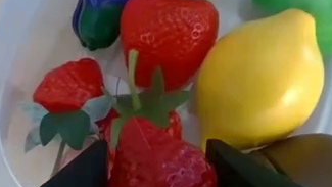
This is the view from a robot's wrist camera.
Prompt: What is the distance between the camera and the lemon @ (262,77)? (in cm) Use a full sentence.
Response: The lemon @ (262,77) appears at a camera distance of 11.3 centimeters.

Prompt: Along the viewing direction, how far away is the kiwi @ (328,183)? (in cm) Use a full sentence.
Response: Relative to the camera, the kiwi @ (328,183) sits at a depth of 10.2 centimeters.

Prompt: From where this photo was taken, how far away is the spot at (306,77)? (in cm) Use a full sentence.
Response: Measured from the camera, the spot at (306,77) is 11.5 centimeters away.

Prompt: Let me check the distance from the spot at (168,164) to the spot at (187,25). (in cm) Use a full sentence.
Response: The real-world distance between the spot at (168,164) and the spot at (187,25) is approximately 5.5 centimeters.

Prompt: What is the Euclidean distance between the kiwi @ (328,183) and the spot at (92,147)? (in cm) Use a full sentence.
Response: The kiwi @ (328,183) and the spot at (92,147) sit about 7.0 centimeters from each other.

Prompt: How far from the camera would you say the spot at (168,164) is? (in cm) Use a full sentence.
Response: The distance between the lens and the spot at (168,164) is 8.7 centimeters.

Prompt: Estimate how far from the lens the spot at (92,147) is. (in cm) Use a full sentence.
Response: The z-distance from the camera to the spot at (92,147) is 9.8 centimeters.

